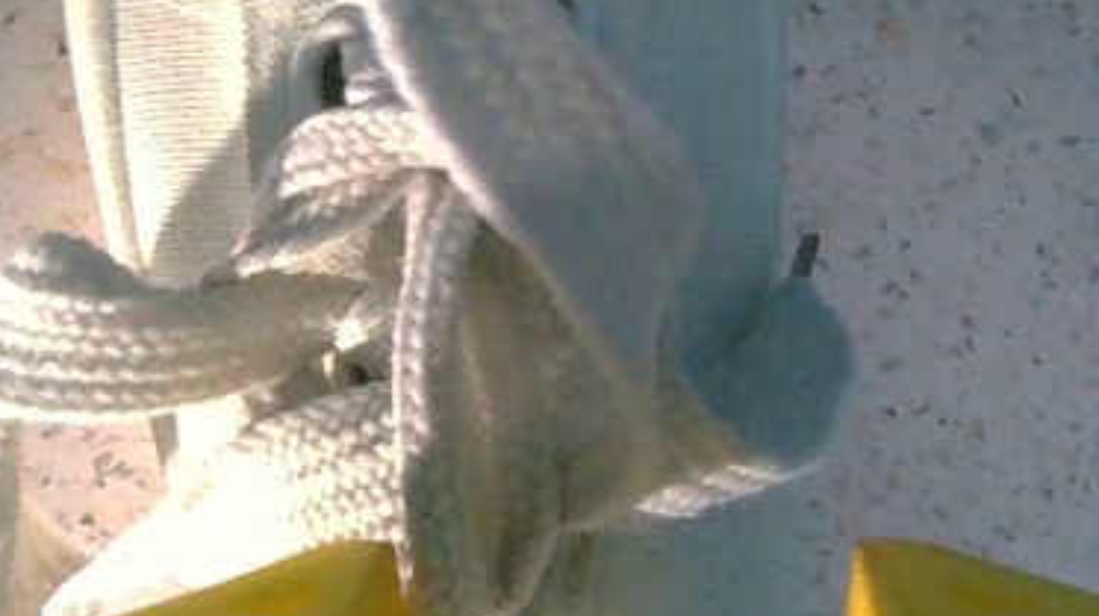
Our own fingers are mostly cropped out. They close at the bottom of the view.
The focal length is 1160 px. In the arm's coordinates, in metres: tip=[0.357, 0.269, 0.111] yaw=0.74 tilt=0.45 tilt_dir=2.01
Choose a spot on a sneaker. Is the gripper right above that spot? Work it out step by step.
Sneaker: pixel (437, 293)
Spot straight below the gripper: (595, 517)
Gap right in the picture ≈ -0.015 m
Gap up in the picture ≈ 0.026 m
Picture right, in the arm's axes = (cos(yaw), sin(yaw)) = (cos(0.74), sin(0.74)) = (0.738, 0.674)
Picture up, in the arm's axes = (-sin(yaw), cos(yaw)) = (-0.674, 0.738)
Move = gap right × picture right + gap up × picture up = -0.015 × (0.738, 0.674) + 0.026 × (-0.674, 0.738) = (-0.029, 0.009) m
Target = tip + move = (0.357, 0.269) + (-0.029, 0.009) = (0.328, 0.278) m
Distance to move = √((-0.029)² + 0.009²) = 0.030 m
Lined up (within 0.02 m)? 0.030 ≥ 0.02, so no
